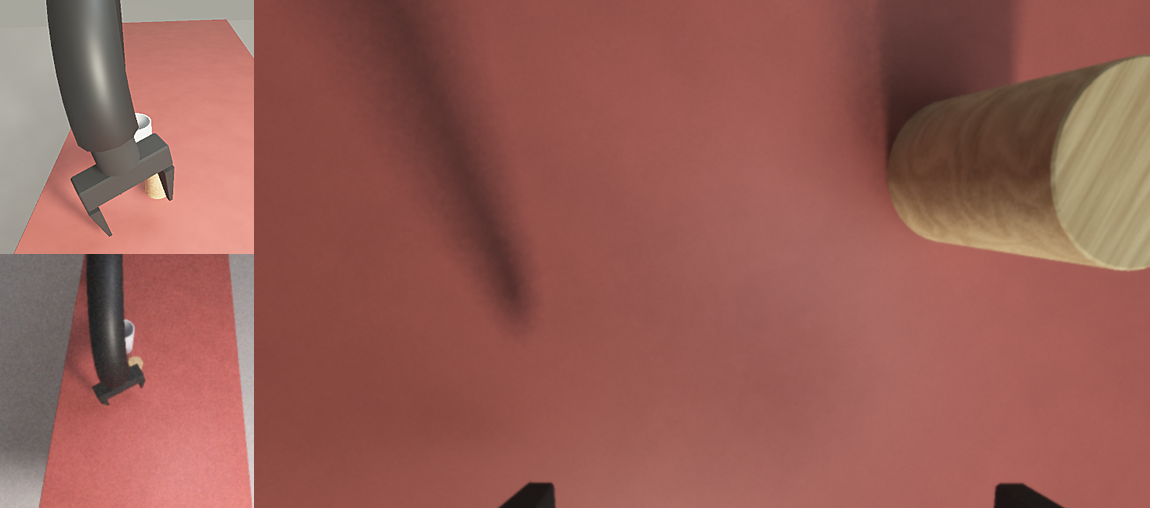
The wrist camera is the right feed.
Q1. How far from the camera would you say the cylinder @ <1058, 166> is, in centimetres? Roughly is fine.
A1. Somewhere near 11 cm.

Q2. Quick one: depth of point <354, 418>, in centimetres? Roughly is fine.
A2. It's 14 cm away.

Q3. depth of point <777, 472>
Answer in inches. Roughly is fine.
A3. About 7 in.

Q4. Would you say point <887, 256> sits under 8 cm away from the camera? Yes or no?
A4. No

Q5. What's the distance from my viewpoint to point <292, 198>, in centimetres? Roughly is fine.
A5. About 13 cm.

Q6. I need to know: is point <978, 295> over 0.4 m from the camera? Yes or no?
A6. No

